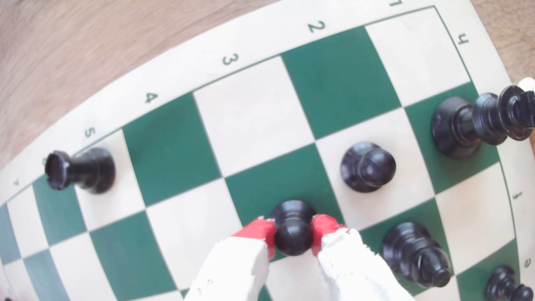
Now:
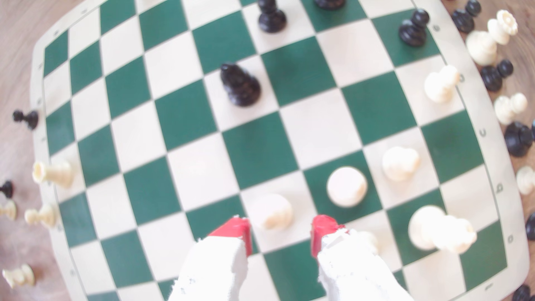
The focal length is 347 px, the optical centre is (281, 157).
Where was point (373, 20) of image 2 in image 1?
[459, 277]
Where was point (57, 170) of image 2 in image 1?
out of view
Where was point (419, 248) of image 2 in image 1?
out of view
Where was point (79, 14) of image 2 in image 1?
[12, 185]
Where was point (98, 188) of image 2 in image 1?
out of view
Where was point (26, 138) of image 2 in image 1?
out of view
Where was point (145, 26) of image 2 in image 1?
[105, 258]
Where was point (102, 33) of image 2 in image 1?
[49, 242]
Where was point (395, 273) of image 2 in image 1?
out of view
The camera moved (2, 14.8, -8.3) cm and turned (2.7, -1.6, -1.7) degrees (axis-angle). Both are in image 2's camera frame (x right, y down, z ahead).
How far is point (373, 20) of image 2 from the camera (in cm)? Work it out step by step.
Match in image 1: (459, 277)
Lens distortion: too large to triangulate
Estimated depth ≈ 19.8 cm
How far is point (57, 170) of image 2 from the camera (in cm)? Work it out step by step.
Match in image 1: out of view, so can't triangulate
Estimated depth ≈ 20.0 cm
